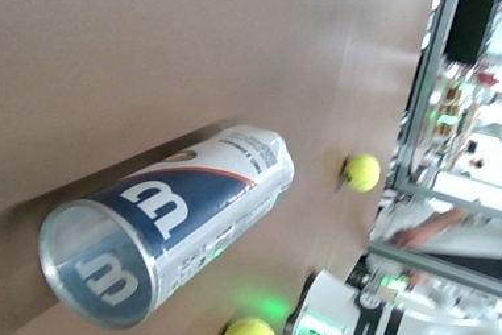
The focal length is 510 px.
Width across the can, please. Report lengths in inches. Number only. 2.6
